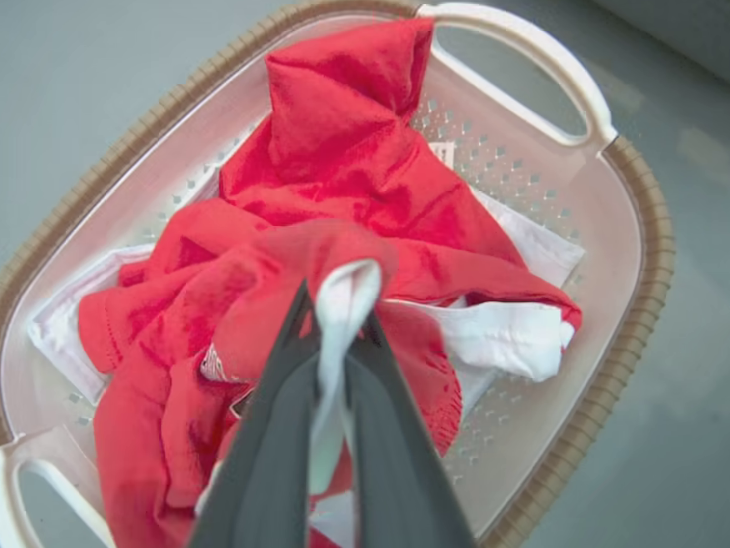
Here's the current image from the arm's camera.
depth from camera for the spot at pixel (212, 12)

14.6 in

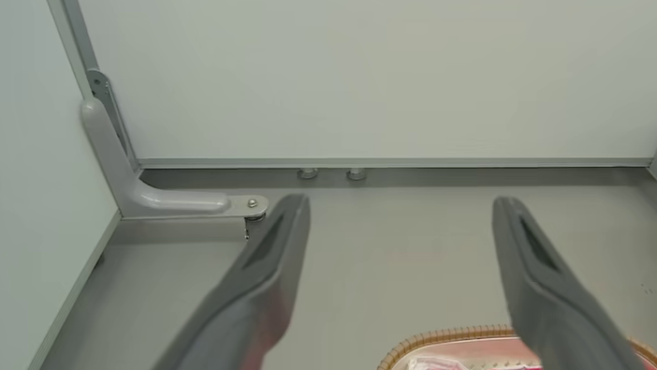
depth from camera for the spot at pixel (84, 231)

24.3 in

